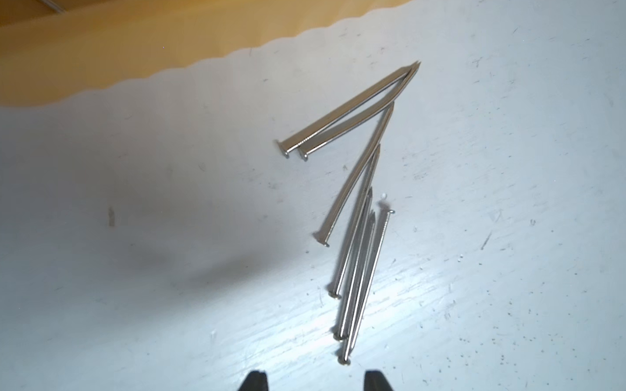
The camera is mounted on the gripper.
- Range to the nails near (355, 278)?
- 15 centimetres
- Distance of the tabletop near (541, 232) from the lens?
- 17 centimetres
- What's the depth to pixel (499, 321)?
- 17 centimetres
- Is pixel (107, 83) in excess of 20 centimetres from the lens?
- Nope
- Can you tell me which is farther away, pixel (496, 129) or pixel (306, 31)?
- Pixel (496, 129)
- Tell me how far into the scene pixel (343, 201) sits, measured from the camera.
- 15 centimetres
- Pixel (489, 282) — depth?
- 17 centimetres
